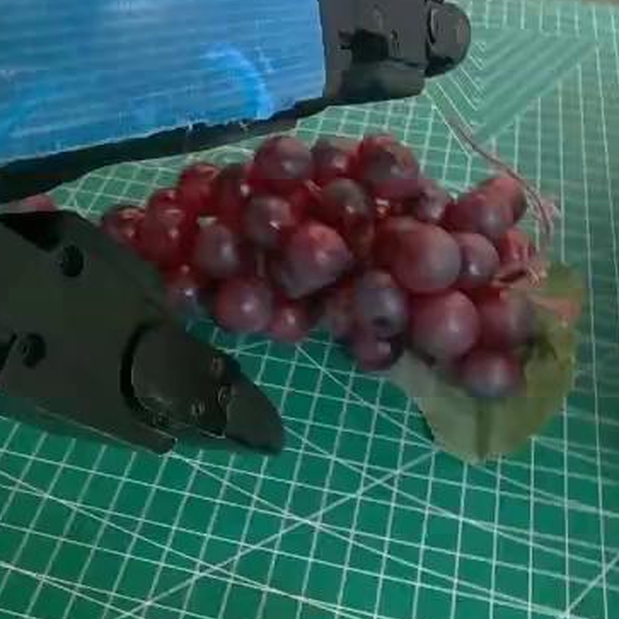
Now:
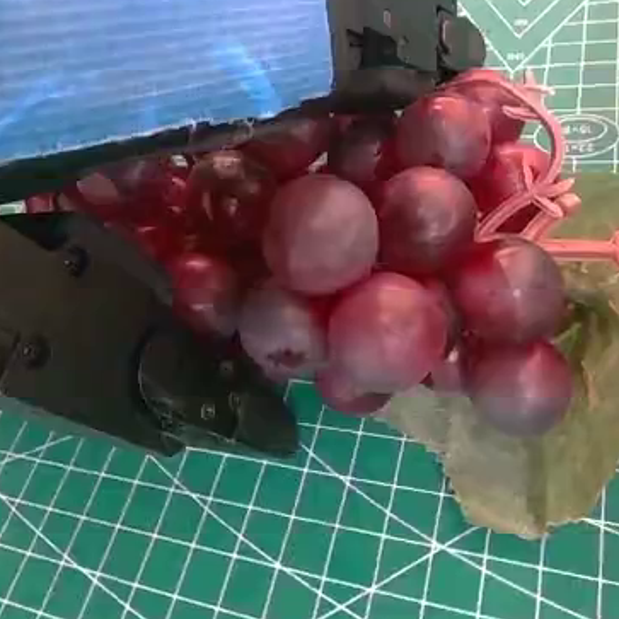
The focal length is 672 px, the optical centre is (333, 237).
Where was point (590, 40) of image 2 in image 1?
[521, 144]
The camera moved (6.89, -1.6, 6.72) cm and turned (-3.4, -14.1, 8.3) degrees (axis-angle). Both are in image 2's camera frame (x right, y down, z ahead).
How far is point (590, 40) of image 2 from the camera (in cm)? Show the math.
Same point in image 1: (521, 144)
Lens distortion: small
Corrected for the turn = (521, 144) rotated by (3.4, 14.1, -8.3) degrees = (699, 48)
Parallax in x = 699 - 590 = 109 px
Pixels from centre = 699 - 333 = 366 px
Depth = (focal length * move right - pixels from centre * move ahead) / parallax = (672 * 6.89 - 366 * 6.72) / 109 = (4630.08 - 2459.52) / 109 = 2170.56 / 109 = 19.9 cm
